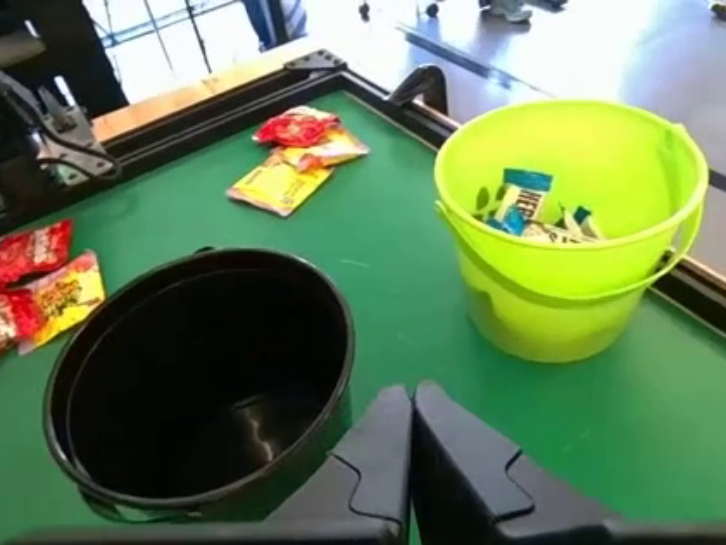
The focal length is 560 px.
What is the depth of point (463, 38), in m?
2.705
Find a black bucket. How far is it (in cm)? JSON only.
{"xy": [199, 397], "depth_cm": 35.2}
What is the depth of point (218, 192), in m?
0.558
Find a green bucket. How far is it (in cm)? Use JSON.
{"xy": [554, 292], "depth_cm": 30.0}
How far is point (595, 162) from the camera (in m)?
0.378
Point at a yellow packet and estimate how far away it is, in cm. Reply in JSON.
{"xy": [275, 188], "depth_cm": 53.3}
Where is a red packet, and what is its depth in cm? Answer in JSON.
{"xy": [33, 250], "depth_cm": 51.7}
